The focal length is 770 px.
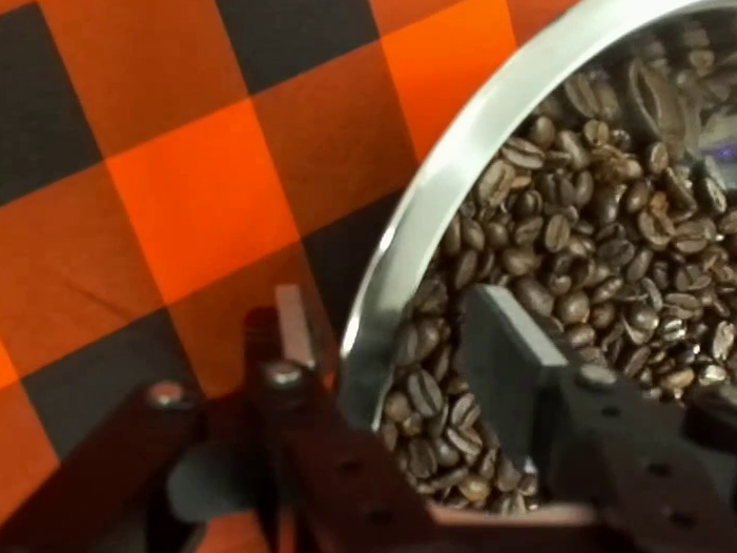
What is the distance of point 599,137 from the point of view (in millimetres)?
217

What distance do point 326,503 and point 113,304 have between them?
112mm

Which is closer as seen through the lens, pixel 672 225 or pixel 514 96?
pixel 514 96

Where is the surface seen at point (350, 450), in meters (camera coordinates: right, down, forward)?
(-0.003, 0.022, 0.101)

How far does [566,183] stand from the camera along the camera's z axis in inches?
8.50

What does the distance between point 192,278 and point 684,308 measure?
140mm

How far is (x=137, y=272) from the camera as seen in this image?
18.7 cm

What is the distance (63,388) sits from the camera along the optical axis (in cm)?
18.4

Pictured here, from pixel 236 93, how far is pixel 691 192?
0.133 m

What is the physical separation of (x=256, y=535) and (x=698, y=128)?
0.167 meters

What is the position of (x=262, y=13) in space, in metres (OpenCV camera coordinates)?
(-0.026, -0.066, 0.189)

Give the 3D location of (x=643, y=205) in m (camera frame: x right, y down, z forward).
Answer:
(0.075, -0.020, 0.226)

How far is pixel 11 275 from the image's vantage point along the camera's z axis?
17.3 cm

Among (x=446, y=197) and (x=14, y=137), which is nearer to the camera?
(x=446, y=197)

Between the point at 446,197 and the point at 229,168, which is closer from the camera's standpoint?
the point at 446,197

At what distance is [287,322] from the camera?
14.8 cm

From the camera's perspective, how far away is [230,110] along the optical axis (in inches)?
7.46

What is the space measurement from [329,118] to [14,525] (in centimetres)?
13.9

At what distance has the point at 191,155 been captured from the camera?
0.187 m

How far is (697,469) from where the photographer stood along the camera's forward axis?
107 millimetres

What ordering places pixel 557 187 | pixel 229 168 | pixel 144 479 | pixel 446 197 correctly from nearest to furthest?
pixel 144 479, pixel 446 197, pixel 229 168, pixel 557 187

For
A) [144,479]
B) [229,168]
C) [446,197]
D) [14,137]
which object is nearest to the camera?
[144,479]

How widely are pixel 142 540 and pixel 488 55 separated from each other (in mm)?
167
